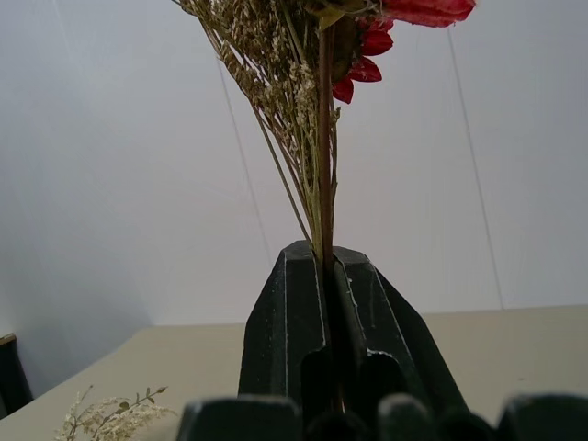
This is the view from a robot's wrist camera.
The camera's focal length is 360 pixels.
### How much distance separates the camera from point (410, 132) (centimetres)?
56.1 centimetres

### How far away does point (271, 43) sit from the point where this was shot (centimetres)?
9.2 centimetres

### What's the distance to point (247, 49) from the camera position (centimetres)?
9.6 centimetres

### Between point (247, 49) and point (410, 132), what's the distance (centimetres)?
51.2 centimetres

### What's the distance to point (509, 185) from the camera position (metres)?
0.516 metres

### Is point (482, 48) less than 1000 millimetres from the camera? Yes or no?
yes

